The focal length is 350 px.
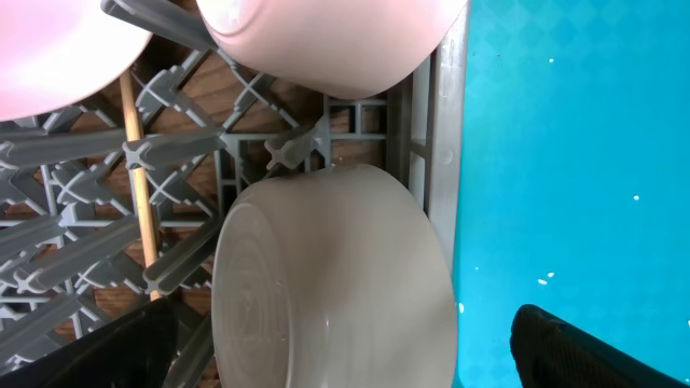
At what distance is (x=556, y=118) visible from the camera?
0.676ft

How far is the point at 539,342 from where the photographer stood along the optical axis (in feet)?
0.273

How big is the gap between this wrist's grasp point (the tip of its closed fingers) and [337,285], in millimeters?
9

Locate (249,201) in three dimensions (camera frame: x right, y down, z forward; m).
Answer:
(-0.036, 0.002, 0.130)

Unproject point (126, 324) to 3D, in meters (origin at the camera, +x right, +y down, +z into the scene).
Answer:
(-0.048, 0.028, 0.075)

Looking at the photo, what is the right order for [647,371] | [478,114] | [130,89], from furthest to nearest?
[478,114]
[130,89]
[647,371]

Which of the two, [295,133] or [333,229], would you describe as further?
[295,133]

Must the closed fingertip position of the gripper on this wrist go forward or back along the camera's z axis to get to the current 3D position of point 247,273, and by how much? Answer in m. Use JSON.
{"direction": "forward", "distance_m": 0.036}

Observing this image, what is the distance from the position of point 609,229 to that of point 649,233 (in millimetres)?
26

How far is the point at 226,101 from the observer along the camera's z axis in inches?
8.02

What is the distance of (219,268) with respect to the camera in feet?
0.516

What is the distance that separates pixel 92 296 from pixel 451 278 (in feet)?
0.797

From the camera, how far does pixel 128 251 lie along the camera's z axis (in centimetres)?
22.6

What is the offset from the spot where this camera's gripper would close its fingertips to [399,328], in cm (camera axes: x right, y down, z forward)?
(1.7, 0.6, 0.8)

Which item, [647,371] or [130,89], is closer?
[647,371]

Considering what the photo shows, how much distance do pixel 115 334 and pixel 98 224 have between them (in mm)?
176

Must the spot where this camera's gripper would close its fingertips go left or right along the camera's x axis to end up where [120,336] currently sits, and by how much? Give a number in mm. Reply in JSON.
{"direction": "left", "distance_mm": 46}

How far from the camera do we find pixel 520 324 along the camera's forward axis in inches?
3.65

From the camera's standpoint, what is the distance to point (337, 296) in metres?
0.099

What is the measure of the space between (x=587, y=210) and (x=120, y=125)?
0.287 metres

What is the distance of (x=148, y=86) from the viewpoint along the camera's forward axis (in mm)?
175

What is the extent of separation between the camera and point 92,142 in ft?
0.547

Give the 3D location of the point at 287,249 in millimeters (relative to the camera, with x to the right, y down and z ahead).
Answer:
(-18, 16, 104)

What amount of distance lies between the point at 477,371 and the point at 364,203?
0.201 meters

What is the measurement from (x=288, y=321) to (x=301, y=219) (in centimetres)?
3.0

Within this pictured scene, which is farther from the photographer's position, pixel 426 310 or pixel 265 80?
pixel 265 80

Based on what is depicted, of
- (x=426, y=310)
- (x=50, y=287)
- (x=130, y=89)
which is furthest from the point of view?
(x=130, y=89)
